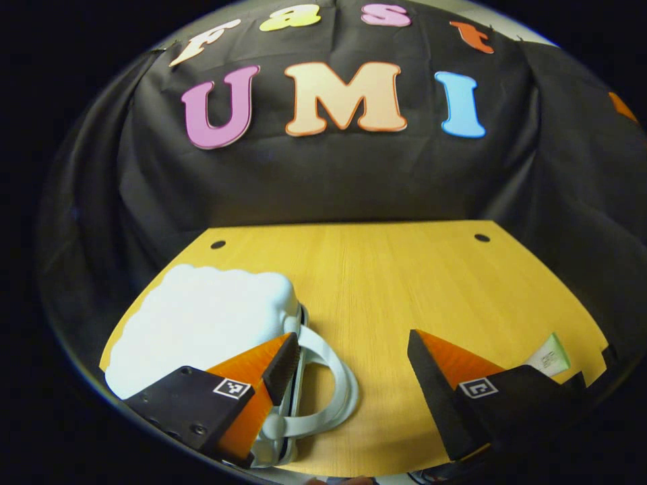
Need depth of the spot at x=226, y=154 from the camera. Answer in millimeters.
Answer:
590 mm.
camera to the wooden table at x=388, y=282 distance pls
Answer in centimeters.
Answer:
42.0 cm.
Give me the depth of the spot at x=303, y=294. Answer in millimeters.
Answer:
419 mm.
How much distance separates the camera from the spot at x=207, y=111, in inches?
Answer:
19.5 in.
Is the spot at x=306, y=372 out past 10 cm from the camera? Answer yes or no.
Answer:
Yes.
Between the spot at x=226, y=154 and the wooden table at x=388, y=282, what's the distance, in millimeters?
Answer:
634 mm.
